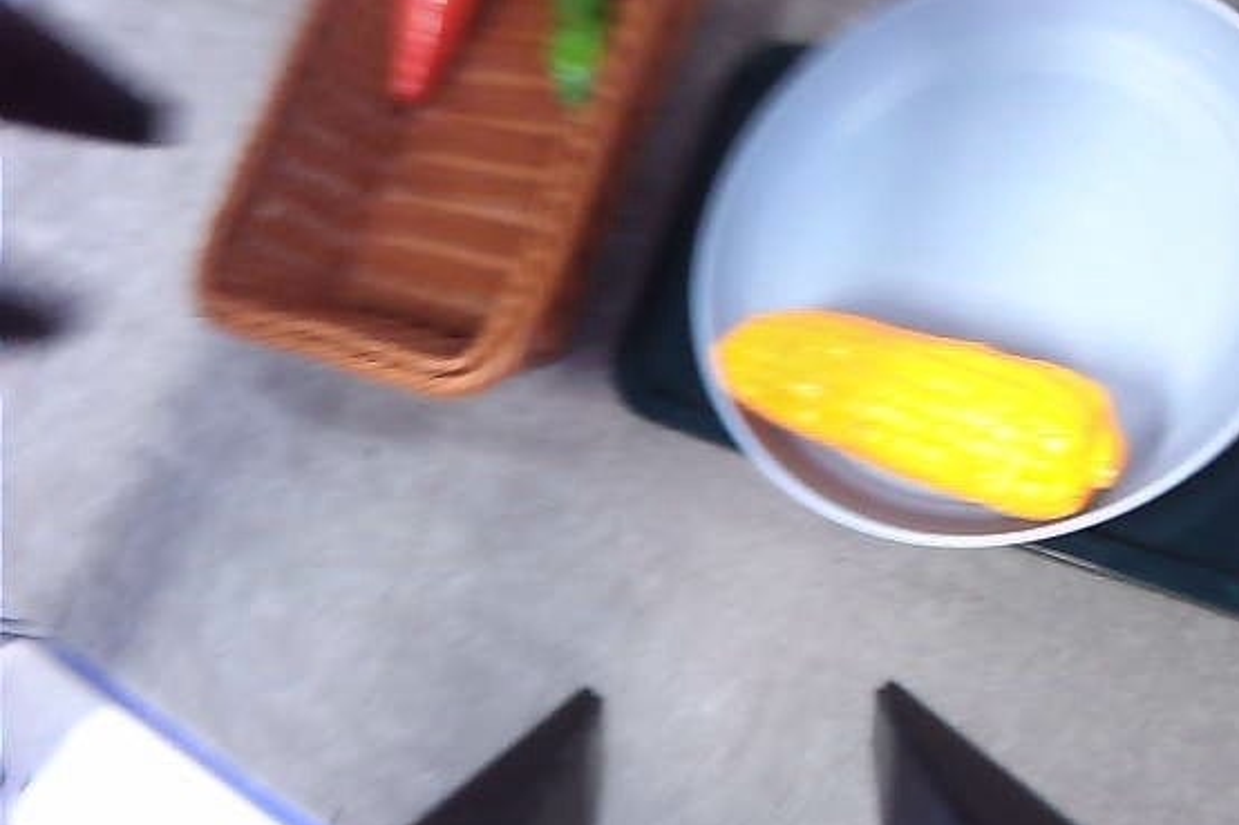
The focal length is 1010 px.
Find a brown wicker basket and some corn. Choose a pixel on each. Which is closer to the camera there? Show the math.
Brown wicker basket: pixel (394, 244), depth: about 46.9 cm
Corn: pixel (1016, 434), depth: about 27.7 cm
Comparison: 27.7 < 46.9
Closer: corn
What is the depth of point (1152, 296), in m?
0.317
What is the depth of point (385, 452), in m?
0.448
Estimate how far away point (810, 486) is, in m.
0.326
